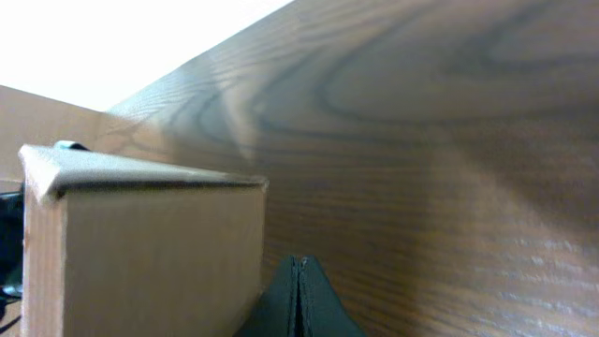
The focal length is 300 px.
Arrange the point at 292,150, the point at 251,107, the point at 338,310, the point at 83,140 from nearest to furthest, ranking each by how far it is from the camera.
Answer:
the point at 338,310 → the point at 292,150 → the point at 251,107 → the point at 83,140

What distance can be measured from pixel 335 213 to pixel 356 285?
0.149 feet

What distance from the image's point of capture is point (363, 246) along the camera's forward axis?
0.182m

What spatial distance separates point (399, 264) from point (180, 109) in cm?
36.1

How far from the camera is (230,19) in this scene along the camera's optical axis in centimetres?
33.7

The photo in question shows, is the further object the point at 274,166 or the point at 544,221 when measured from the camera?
the point at 274,166

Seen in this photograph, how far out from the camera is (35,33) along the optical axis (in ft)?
1.503

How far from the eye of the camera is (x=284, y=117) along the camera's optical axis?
10.12 inches

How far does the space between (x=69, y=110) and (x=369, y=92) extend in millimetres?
817

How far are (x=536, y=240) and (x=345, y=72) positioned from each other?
0.149 m

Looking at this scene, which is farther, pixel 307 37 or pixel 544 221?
pixel 307 37

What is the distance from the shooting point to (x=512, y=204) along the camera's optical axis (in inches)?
5.25

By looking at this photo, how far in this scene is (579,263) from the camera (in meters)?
0.115

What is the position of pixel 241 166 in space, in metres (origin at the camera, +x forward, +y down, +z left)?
(0.291, -0.001, 0.053)

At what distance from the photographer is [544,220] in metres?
0.125

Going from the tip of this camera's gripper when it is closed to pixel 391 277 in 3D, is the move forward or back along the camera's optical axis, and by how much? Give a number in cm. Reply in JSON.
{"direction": "forward", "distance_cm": 7.2}

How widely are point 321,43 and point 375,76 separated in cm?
6.6

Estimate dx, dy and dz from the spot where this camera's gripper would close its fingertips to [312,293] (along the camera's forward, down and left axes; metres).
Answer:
(-0.025, -0.006, -0.004)

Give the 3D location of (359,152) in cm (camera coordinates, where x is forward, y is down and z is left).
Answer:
(19.7, -1.0, -4.1)

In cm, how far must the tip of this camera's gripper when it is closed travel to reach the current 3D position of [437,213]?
9.5

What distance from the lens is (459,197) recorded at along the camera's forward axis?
0.149m

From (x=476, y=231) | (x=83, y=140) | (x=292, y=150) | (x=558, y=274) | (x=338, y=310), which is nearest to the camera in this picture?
(x=338, y=310)

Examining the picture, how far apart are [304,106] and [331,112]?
0.030 meters

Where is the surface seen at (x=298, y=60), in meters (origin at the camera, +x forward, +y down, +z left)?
(0.257, -0.090, -0.001)

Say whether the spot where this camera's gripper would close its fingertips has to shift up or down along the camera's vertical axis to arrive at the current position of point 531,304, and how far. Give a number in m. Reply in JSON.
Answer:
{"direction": "down", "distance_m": 0.021}

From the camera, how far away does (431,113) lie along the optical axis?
0.167m

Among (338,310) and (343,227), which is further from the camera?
(343,227)
